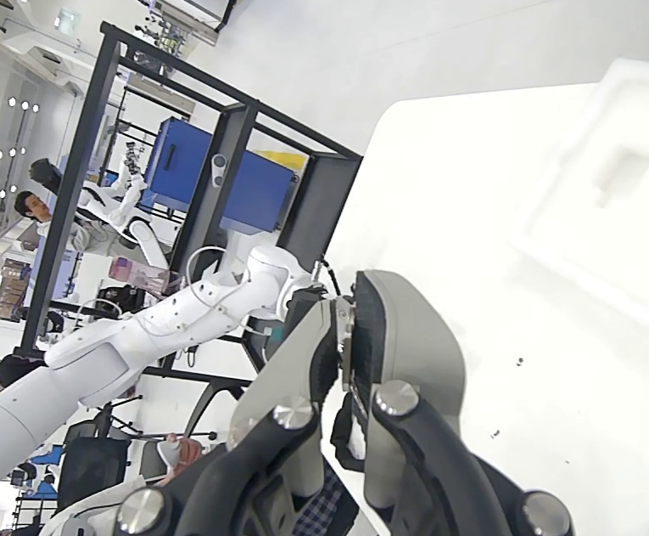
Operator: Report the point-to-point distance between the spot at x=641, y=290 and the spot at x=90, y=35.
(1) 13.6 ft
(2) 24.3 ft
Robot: (2) 24.3 ft
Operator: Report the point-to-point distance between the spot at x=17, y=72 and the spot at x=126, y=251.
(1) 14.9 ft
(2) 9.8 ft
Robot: (1) 14.9 ft
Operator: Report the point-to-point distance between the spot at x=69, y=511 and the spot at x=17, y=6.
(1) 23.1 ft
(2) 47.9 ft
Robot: (1) 23.1 ft
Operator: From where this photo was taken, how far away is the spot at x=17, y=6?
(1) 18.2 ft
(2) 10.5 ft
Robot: (1) 18.2 ft
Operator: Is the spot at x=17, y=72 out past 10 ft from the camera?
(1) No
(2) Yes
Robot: (2) Yes
